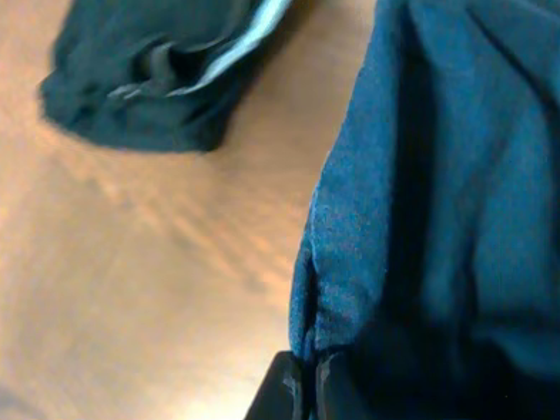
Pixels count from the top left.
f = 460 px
Kindly provide the distance between pixel <328, 110> and pixel <103, 143>. Give it in cm. Roughly 24.0cm
Give me the depth of pixel <232, 315>. Give it in cm. Roughly 33.7cm
As seen in the photo, which lies farther from the camera: pixel <110, 135> or pixel <223, 103>? Pixel <110, 135>
